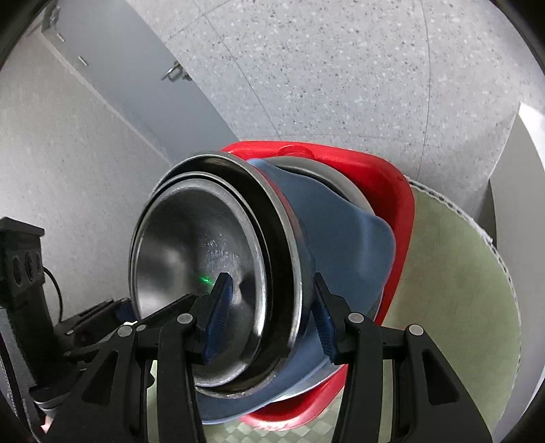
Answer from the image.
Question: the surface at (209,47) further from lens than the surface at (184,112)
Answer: No

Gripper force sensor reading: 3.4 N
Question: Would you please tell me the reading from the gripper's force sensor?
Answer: It reads 3.4 N.

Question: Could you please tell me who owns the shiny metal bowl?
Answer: I'm sorry, but the photo can't show who owns the bowl.

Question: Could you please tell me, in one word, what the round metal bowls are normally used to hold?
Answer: Food

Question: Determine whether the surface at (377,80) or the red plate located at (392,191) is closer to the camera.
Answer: The red plate located at (392,191)

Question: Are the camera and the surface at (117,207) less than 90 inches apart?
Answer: Yes

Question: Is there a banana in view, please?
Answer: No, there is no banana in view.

